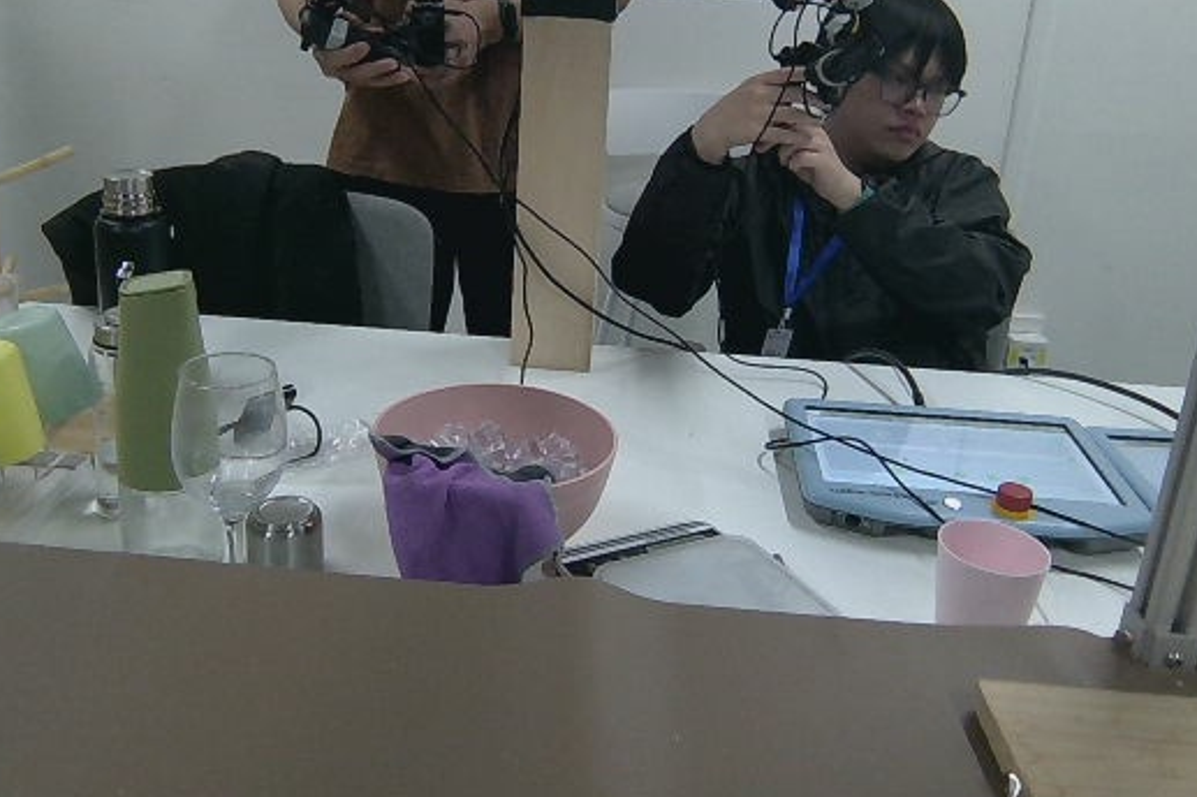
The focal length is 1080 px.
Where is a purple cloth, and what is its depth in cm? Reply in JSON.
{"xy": [466, 527], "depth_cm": 76.4}
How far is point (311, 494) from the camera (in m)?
0.940
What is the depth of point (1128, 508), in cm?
93.7
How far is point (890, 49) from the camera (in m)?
1.357
